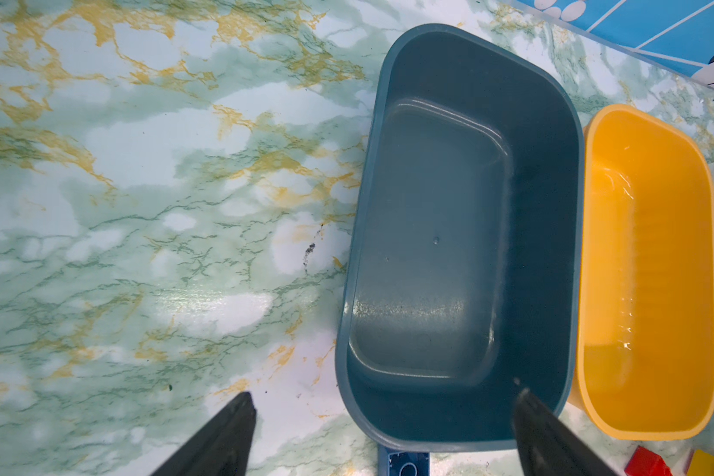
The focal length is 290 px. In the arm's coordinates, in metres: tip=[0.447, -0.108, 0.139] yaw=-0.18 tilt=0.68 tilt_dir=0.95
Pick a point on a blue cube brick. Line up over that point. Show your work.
Blue cube brick: at (403, 467)
Spot straight below the gripper: (341, 362)
Offset right in the image ≈ 0.053 m
Offset up in the image ≈ -0.080 m
Image right, in the arm's axes = (cos(yaw), sin(yaw)) = (cos(-0.18), sin(-0.18)) = (0.984, -0.179)
Image up, in the arm's axes = (-sin(yaw), cos(yaw)) = (0.179, 0.984)
Move = offset right · image right + offset up · image up = 0.053 · (0.984, -0.179) + (-0.080) · (0.179, 0.984) = (0.038, -0.088) m
New position = tip + move = (0.447, -0.108) + (0.038, -0.088) = (0.485, -0.196) m
Length of the move = √(0.038² + (-0.088)²) = 0.096 m
Lined up before moving (within 0.02 m)? 0.096 ≥ 0.02, so no
